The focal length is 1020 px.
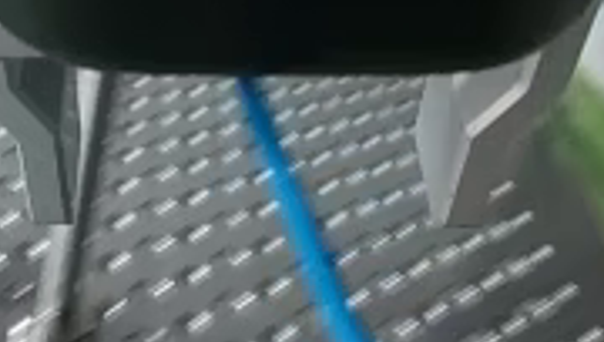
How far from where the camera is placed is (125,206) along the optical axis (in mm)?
270

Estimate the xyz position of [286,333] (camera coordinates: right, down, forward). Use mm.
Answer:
(-4, 37, 237)

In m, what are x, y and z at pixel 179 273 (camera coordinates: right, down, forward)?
(-0.030, 0.025, 0.248)

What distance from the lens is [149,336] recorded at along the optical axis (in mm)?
222

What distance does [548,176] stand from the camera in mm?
358

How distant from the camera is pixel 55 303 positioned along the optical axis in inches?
8.13

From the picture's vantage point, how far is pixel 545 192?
34.5cm

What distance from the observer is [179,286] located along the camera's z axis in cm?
24.2

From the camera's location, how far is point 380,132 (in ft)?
1.179

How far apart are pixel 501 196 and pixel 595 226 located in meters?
0.029

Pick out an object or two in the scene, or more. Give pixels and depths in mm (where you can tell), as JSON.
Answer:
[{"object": "blue cable", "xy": [327, 303]}, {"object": "post", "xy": [72, 253], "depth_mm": 206}]

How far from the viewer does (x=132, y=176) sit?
0.286 metres
